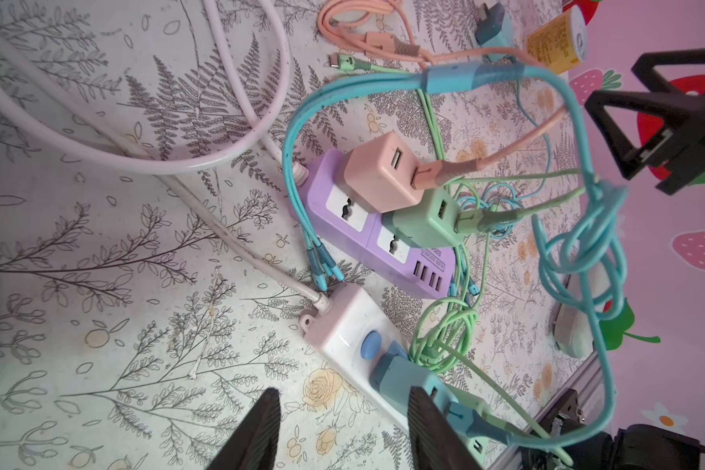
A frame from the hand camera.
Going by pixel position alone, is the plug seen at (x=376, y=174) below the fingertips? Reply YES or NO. NO.
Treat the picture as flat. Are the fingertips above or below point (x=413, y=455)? The fingertips appear above point (x=413, y=455) in the picture.
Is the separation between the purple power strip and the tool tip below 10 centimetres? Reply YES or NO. NO
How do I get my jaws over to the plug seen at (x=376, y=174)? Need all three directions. Should be 1.9 centimetres to the right, 5.6 centimetres up and 8.9 centimetres forward.
